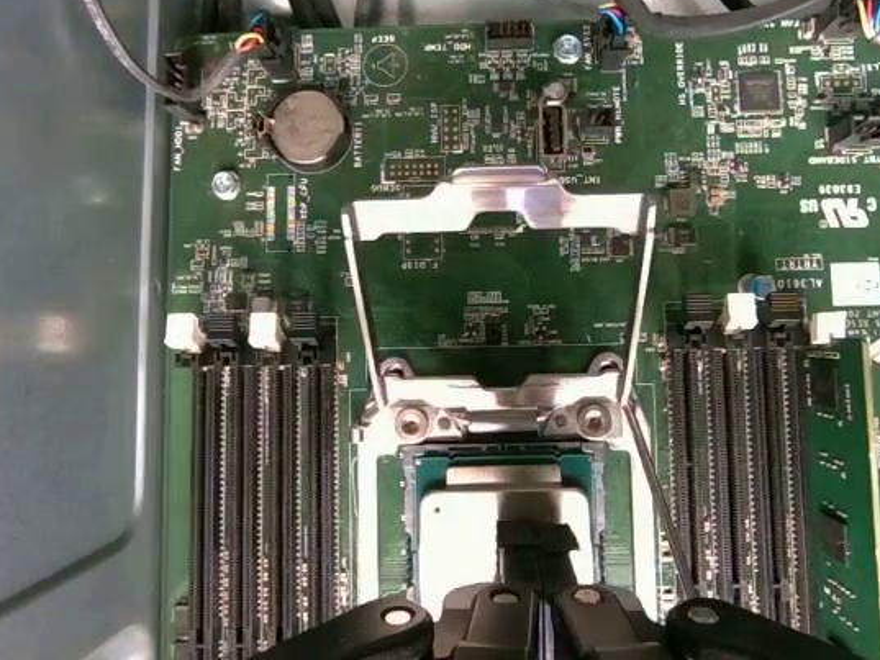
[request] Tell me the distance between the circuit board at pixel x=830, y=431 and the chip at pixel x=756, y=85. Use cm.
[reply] 9.2
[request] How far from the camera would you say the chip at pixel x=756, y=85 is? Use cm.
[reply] 17.6
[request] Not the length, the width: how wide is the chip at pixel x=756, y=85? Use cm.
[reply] 1.2
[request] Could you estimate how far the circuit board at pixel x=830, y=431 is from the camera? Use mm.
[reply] 151
